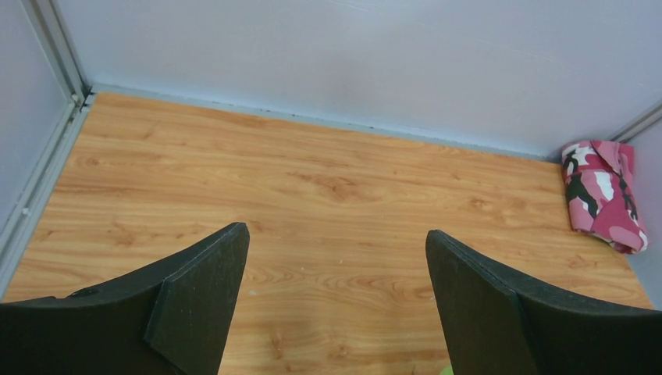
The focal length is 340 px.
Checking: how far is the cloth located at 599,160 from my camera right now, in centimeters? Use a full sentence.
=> The distance from the camera to the cloth located at 599,160 is 80 centimeters.
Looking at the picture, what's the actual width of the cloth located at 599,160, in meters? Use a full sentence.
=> The width across the cloth located at 599,160 works out to 0.16 meters.
